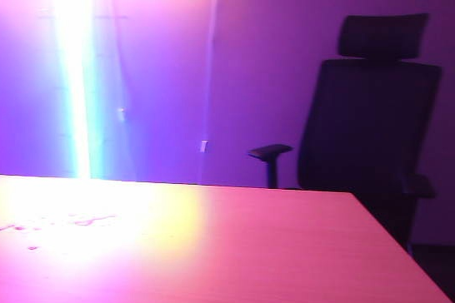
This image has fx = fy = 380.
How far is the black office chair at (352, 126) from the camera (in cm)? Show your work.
Physical span ≈ 42.0 cm
Edges: (307, 124), (425, 131)
Apparent span = √((425 - 307)² + (131 - 124)²) = 118 px
Distance = focal length × physical span / apparent span = 380 × 42.0 / 118 = 135.3 cm
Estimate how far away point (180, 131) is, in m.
1.810
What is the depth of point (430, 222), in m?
1.915
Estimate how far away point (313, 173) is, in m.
1.548
